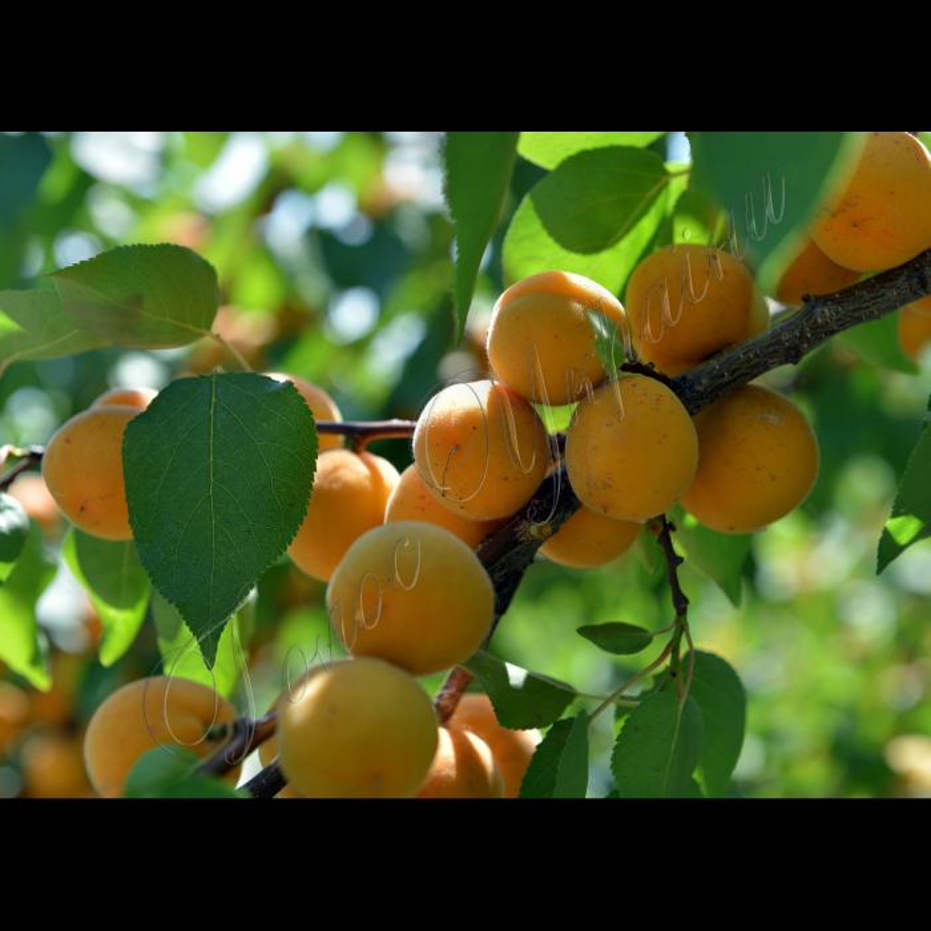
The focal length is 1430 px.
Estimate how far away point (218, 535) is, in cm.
40.3
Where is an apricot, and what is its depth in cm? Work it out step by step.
Location: (411, 597)
Edge pixels: (330, 580), (491, 615)
Span in the image = sqrt((491 - 330)^2 + (615 - 580)^2) = 165 px
Real span: about 4.1 cm
Depth = focal length * real span / span in the image = 1430 * 4.1 / 165 = 35.5 cm
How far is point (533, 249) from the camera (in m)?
0.521
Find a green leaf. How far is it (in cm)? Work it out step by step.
Location: (216, 490)
Edge pixels: (205, 657), (240, 373)
Span in the image = sqrt((240 - 205)^2 + (657 - 373)^2) = 286 px
Real span: about 8.2 cm
Depth = focal length * real span / span in the image = 1430 * 8.2 / 286 = 41.0 cm
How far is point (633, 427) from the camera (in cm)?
39.9
